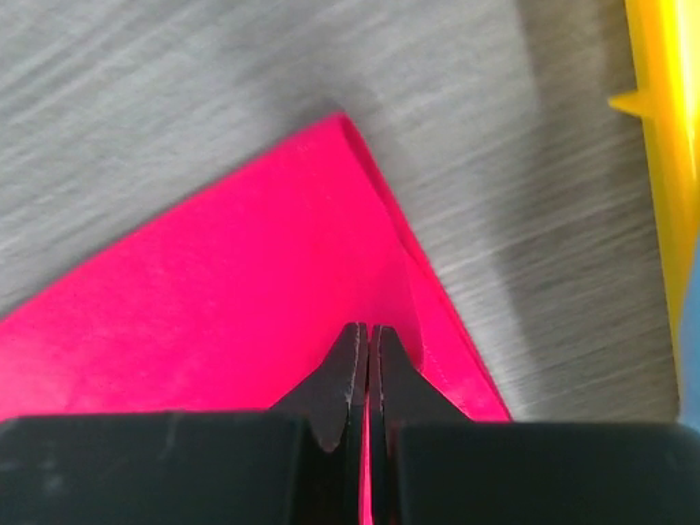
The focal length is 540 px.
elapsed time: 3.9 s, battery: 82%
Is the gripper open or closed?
The gripper is almost fully closed.

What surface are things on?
A grey, wood-grained surface.

From where this photo was taken, how far away is the spot at column 186, row 317? No need to be exact.
0.20 metres.

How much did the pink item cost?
Can't tell from the photo.

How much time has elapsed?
3.9 seconds

